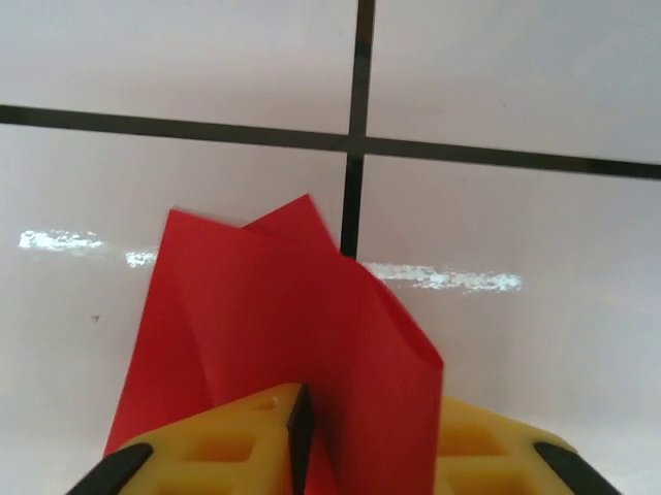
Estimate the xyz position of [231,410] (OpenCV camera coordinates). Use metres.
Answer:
(-0.018, 0.029, 0.075)

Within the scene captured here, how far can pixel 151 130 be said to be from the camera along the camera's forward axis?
8.7 cm

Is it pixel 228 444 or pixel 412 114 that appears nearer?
pixel 228 444

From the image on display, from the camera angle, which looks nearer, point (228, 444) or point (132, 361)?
point (228, 444)

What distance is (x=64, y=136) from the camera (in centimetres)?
8.6

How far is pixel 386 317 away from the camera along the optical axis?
0.088 m

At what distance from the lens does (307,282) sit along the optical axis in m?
0.090

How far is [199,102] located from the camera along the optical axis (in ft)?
0.287

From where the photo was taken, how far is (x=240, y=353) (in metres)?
0.090

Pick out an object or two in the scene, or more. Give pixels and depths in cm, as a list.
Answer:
- paper (288, 320): 9.0 cm

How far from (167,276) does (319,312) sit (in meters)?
0.034

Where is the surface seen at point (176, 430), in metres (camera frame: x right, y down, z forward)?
(-0.026, 0.030, 0.068)

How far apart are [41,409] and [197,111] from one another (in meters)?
0.075

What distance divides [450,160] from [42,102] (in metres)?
0.089

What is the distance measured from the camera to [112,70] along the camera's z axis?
8.6cm

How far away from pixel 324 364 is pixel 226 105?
6.0 centimetres

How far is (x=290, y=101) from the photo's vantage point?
0.292ft
